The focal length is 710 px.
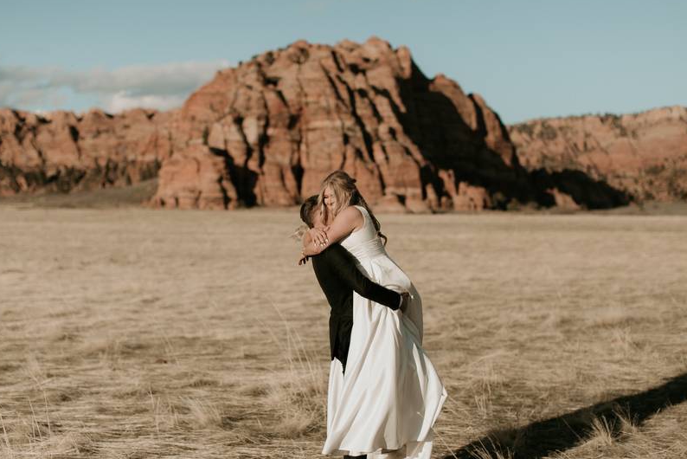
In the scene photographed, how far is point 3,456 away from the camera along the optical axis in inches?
201

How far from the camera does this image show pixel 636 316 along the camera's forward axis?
1276 cm

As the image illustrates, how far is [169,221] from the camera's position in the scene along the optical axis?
210ft

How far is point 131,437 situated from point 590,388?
484 cm

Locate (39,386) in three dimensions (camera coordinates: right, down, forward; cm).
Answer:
(-323, 167, 748)

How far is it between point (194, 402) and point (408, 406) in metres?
3.05

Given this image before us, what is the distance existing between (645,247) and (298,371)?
27450 millimetres

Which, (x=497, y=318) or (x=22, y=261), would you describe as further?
(x=22, y=261)

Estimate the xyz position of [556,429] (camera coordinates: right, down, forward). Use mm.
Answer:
(1896, 1774, 6313)

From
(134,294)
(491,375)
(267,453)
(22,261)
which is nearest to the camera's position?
(267,453)

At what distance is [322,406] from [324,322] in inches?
216

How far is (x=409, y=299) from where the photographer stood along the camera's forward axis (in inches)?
177

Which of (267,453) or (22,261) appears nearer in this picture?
(267,453)

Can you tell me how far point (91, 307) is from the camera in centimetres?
1364

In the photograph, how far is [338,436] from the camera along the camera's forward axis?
4325 mm

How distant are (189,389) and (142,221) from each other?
57.7 metres

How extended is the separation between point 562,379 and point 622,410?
1.44 meters

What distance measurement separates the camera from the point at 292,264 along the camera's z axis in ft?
80.2

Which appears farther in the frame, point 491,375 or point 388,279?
point 491,375

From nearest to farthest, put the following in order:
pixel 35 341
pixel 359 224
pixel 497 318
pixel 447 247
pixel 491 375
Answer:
pixel 359 224 → pixel 491 375 → pixel 35 341 → pixel 497 318 → pixel 447 247

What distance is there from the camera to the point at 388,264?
175 inches

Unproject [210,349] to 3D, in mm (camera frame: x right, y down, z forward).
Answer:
(-1864, 1682, 9909)

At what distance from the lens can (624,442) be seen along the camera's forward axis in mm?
5847
